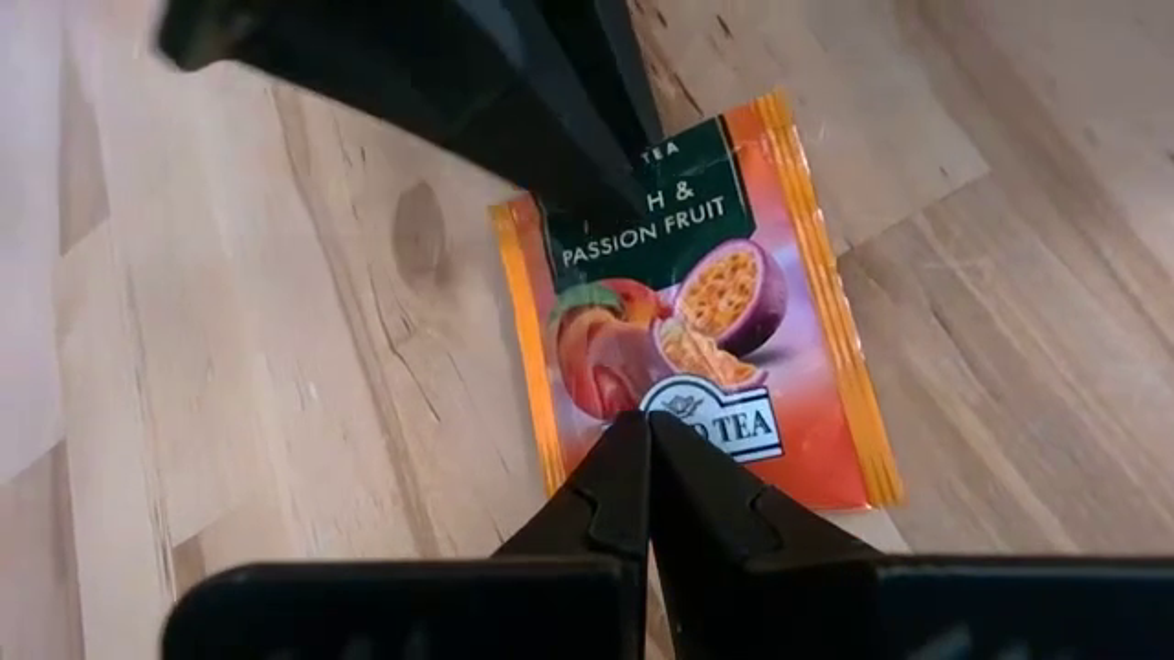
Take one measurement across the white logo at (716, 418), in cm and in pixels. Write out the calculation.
Actual span ~ 2.5 cm
Edges: (640, 405), (777, 429)
Span in the image = sqrt((777 - 640)**2 + (429 - 405)**2) = 139 px
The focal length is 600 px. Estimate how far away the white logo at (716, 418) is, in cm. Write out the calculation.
Distance = focal length * actual span / span in the image = 600 * 2.5 / 139 = 10.8 cm
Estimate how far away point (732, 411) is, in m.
0.104
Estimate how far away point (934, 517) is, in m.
0.095
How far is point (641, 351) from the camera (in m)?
0.113
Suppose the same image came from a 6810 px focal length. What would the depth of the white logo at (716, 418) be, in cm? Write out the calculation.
Distance = focal length * actual span / span in the image = 6810 * 2.5 / 139 = 122.5 cm
